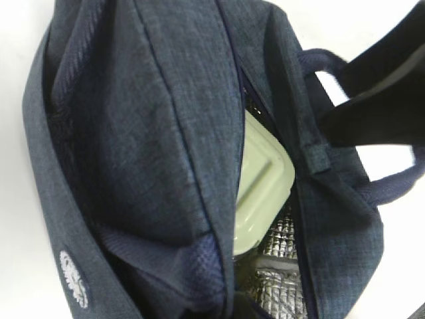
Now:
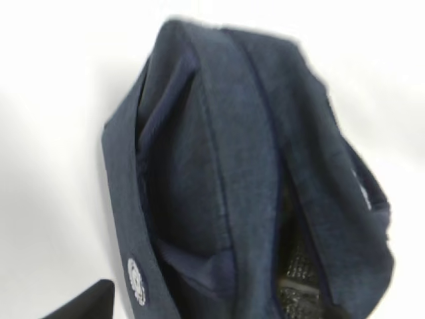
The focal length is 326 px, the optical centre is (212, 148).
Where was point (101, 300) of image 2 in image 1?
on the gripper
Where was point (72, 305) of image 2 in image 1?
on the gripper
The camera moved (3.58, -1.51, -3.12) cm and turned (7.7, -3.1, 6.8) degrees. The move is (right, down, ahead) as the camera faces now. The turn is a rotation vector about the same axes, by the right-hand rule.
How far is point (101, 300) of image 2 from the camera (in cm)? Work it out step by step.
In image 1: it moves with the camera, so can't triangulate
Depth ≈ 12.0 cm
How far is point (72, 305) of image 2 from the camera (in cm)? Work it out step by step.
In image 1: it moves with the camera, so can't triangulate
Depth ≈ 11.1 cm
